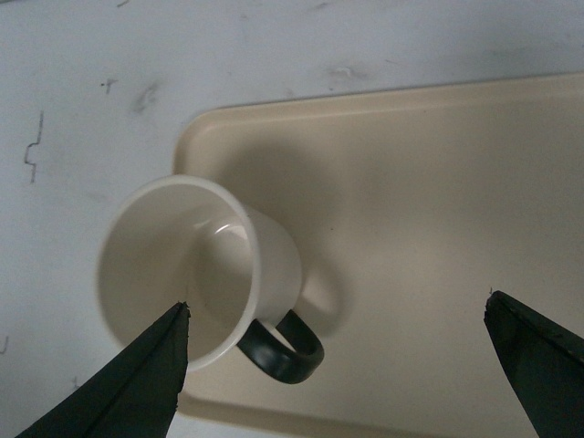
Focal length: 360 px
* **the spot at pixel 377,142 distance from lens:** 24.0 cm.
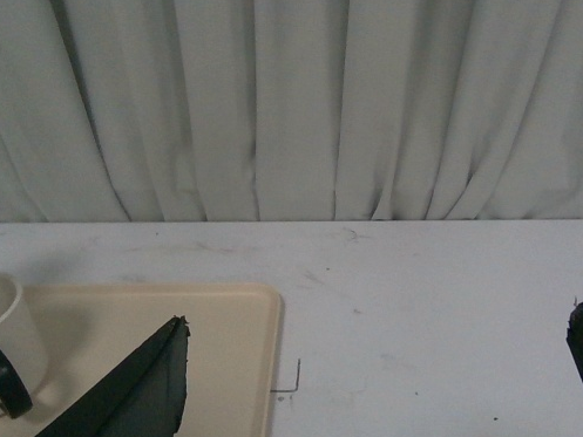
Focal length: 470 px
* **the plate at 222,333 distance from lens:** 46.0 cm.
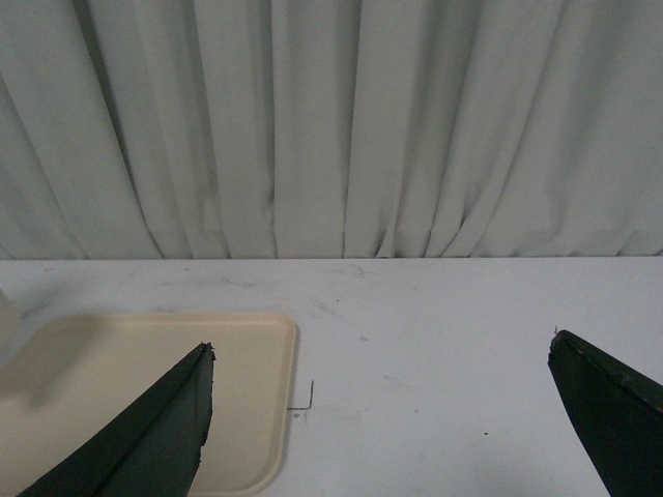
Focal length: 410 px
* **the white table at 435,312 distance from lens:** 52.5 cm.
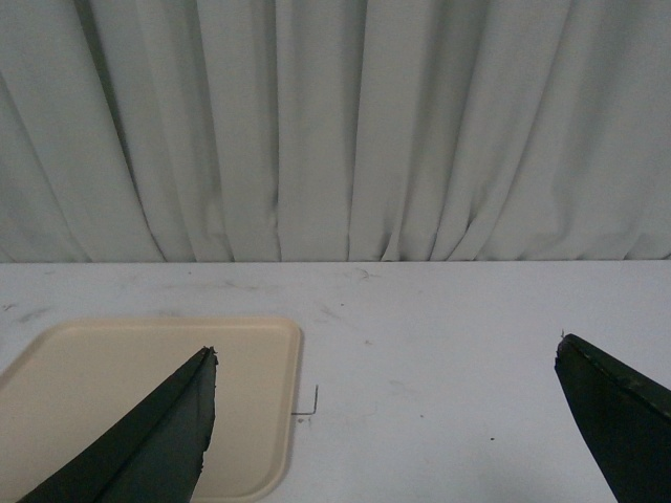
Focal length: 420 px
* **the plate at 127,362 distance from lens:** 45.8 cm.
